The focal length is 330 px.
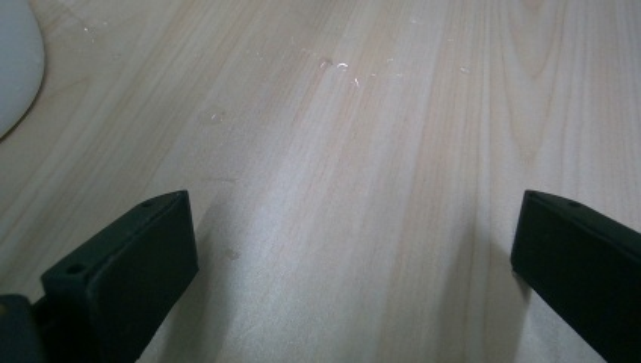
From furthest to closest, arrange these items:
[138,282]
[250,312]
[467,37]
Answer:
[467,37], [250,312], [138,282]

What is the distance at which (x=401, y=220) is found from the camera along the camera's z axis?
10.3 cm

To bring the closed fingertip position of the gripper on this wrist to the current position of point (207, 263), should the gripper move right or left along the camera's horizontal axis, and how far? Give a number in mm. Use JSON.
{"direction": "left", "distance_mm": 43}

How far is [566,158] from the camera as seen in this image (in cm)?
11.3

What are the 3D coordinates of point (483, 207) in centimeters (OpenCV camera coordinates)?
(5.2, 0.8, 10.5)

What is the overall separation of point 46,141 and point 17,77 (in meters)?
0.02

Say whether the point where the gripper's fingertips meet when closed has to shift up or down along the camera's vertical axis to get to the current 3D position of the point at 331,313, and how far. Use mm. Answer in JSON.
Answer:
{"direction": "down", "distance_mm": 29}

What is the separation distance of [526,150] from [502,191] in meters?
0.02

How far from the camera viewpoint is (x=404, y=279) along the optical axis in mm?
95

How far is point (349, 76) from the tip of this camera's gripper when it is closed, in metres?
0.05

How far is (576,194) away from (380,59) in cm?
8.5

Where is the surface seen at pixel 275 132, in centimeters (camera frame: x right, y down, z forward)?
(-1.6, -1.8, 11.7)

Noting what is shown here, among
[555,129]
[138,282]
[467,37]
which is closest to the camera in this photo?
[138,282]

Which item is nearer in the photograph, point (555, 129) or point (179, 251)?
point (179, 251)

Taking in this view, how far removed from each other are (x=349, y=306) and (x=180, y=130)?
0.272 ft

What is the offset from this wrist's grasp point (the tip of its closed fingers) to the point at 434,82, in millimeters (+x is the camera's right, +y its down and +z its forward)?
(35, -46, 15)

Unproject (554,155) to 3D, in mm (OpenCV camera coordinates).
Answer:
(82, -9, 114)

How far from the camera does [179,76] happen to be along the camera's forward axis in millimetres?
129

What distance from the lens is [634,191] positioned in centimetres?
10.8

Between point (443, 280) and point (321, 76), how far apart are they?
86 millimetres

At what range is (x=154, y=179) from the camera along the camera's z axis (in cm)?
10.9

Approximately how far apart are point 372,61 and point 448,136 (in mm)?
44

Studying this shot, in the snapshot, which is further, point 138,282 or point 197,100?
point 197,100

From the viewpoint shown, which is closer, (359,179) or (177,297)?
(177,297)

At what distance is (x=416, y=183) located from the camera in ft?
0.36

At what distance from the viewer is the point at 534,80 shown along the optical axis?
0.424 ft

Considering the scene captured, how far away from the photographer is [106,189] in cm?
10.7
